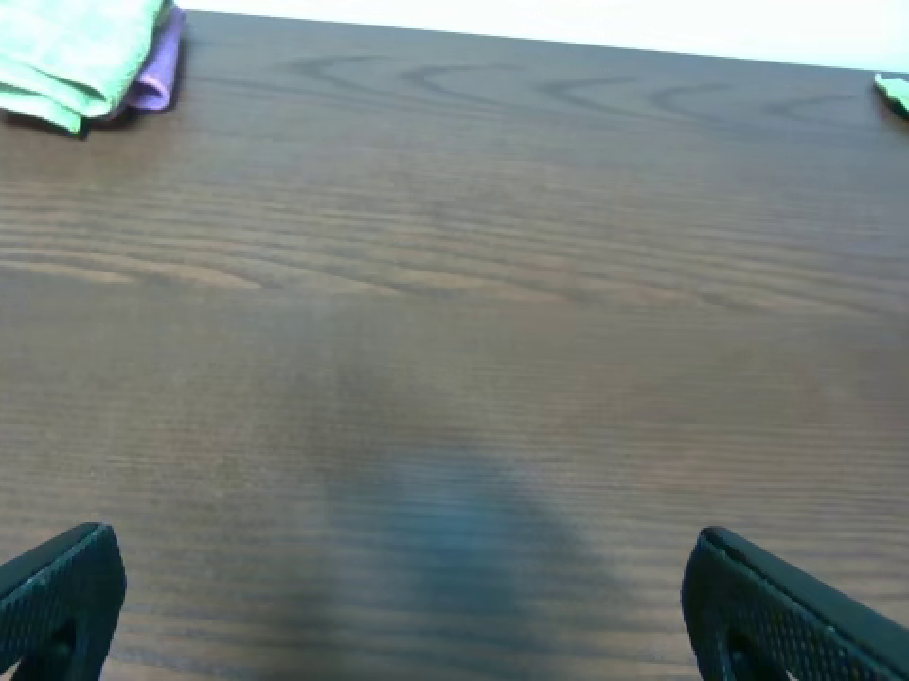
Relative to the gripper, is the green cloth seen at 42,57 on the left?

Yes

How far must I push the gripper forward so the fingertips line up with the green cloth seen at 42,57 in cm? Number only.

32.1

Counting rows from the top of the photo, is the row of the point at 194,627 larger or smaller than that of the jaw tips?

Larger

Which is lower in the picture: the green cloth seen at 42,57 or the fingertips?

The fingertips

